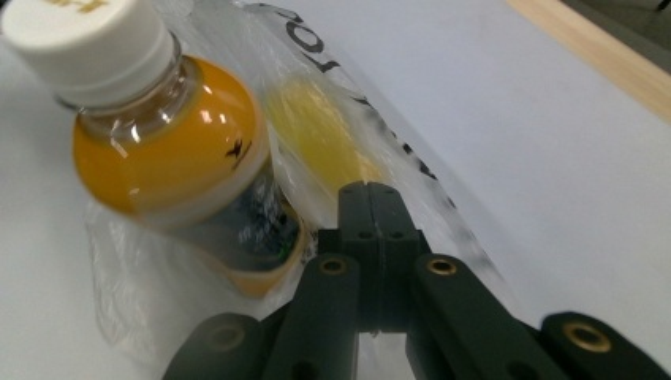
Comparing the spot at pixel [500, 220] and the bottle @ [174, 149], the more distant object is the spot at pixel [500, 220].
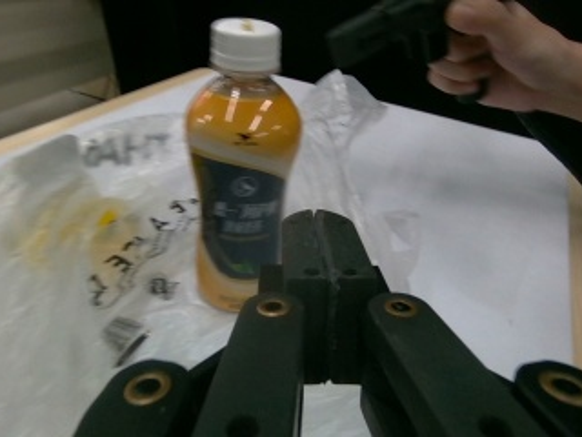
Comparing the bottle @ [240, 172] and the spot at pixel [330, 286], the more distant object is the bottle @ [240, 172].
